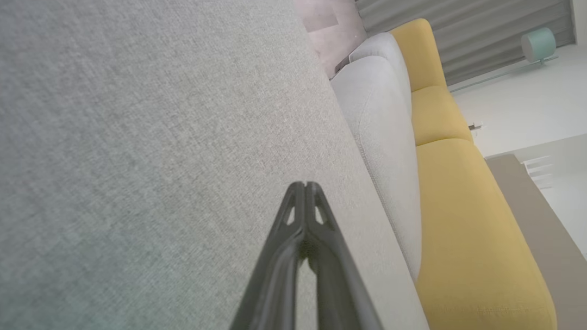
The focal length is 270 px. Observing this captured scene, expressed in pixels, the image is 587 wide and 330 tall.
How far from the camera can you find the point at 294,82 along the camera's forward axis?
26.5 centimetres

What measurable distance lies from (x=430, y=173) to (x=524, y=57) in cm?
283.6

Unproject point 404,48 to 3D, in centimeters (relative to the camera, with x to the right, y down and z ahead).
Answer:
(107.3, -113.6, 253.3)

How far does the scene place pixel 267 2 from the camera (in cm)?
27.0

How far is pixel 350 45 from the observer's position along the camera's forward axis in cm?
232.1

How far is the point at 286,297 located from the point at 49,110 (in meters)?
0.112

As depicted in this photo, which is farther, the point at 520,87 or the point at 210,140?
the point at 520,87

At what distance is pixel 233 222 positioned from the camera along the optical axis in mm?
157

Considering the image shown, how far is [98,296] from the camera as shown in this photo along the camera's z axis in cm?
10.1

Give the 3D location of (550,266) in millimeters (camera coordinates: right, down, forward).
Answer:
(1030, 406, 978)

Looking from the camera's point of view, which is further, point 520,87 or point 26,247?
point 520,87

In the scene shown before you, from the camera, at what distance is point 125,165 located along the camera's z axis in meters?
0.118

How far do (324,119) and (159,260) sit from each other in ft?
0.758

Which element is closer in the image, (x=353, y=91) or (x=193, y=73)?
(x=193, y=73)

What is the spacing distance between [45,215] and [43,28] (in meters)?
0.074

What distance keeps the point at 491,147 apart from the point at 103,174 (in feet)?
7.433

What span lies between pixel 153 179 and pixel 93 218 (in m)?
0.029

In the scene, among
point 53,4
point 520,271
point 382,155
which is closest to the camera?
point 53,4

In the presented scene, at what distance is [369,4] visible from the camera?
10.434ft

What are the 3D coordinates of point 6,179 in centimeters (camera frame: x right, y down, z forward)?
(-9.7, 0.5, 8.8)

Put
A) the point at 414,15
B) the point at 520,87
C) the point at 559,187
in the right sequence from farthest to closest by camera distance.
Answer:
the point at 414,15 > the point at 520,87 > the point at 559,187

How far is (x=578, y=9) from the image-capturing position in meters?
2.500

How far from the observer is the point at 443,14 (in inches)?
117.82
